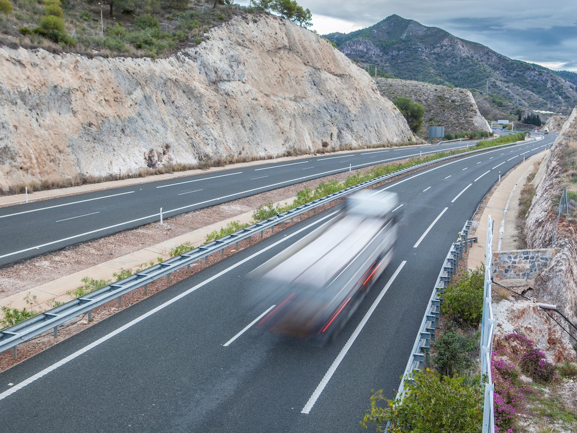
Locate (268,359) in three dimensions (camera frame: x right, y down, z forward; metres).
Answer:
(-0.37, 2.63, 8.32)

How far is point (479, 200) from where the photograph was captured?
25.9 metres

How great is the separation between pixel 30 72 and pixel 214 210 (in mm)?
14813

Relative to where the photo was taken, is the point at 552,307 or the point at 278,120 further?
the point at 278,120

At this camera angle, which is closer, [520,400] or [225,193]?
[520,400]

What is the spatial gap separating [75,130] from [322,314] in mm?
23764

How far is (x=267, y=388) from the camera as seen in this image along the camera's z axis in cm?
746

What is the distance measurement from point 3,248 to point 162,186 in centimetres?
1242

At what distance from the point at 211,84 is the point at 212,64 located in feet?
7.40

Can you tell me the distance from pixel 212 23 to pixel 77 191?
97.3ft

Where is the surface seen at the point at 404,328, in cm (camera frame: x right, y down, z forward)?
(255, 245, 1004)

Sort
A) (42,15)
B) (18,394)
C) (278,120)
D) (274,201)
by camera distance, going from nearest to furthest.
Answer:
(18,394), (274,201), (42,15), (278,120)

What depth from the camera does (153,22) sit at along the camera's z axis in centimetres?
4423

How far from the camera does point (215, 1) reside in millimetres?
54741

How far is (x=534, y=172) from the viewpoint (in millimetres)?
35840

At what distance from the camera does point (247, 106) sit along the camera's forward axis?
43068 millimetres

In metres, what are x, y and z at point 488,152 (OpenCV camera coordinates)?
(25.77, -8.23, 59.01)

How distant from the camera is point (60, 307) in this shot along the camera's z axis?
356 inches

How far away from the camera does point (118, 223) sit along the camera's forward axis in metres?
17.6

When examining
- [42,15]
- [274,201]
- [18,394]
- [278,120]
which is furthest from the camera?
[278,120]

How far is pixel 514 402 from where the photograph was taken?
737cm

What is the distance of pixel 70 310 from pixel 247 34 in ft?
148

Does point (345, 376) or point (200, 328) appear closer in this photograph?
point (345, 376)
